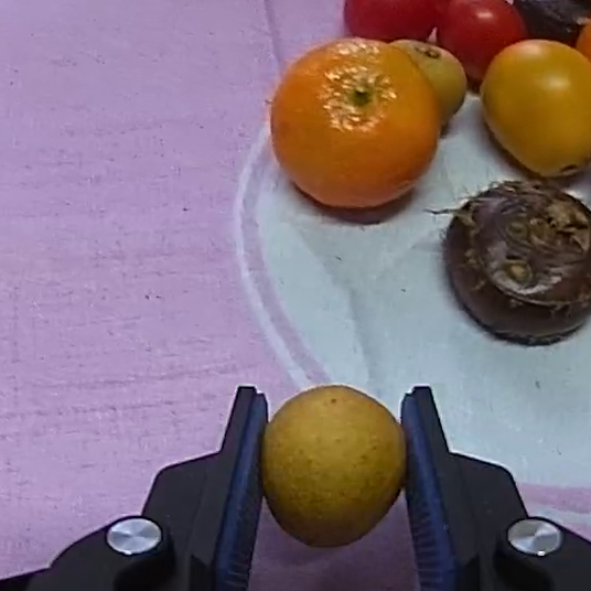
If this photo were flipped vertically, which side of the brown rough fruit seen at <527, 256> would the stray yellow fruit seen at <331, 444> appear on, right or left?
left
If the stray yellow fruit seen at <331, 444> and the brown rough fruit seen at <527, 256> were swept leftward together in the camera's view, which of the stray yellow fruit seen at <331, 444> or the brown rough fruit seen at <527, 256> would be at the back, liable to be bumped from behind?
the brown rough fruit
